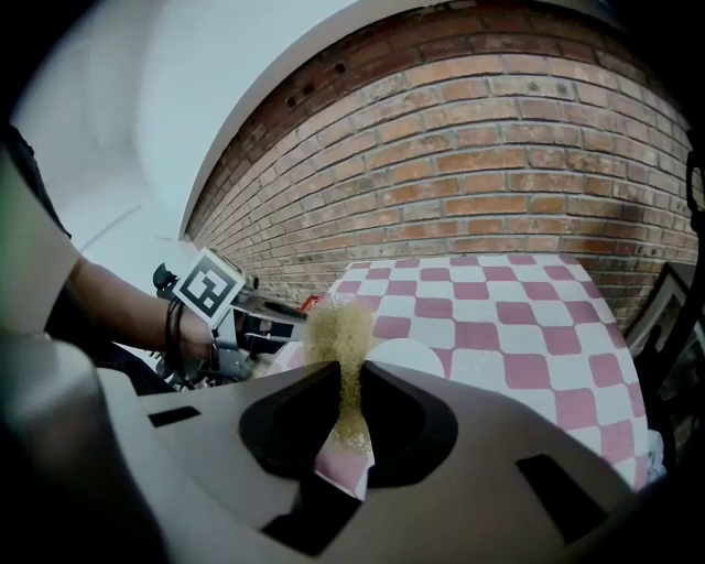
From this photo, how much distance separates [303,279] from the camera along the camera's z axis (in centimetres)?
94.3

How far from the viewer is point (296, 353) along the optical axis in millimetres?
394

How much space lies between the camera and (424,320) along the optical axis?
0.34 metres

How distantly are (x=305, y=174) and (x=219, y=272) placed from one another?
20.78 inches

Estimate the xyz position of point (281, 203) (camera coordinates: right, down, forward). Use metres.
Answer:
(-0.305, -0.336, 0.660)

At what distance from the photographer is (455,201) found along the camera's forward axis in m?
0.38

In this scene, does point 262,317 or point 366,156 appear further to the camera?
point 366,156

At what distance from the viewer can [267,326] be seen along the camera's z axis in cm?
19.3

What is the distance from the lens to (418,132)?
318mm

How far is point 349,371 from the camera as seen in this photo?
0.10 meters

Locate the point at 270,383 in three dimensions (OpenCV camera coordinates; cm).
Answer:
(-4.0, 5.1, 6.9)

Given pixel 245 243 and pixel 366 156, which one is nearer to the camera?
pixel 366 156

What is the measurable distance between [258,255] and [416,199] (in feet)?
3.27

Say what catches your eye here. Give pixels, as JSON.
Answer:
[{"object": "brick wall", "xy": [496, 165]}]

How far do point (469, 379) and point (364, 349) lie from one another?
246 millimetres

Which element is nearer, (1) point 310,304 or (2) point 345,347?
(2) point 345,347

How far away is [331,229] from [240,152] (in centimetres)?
57.8

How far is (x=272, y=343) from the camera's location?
8.43 inches
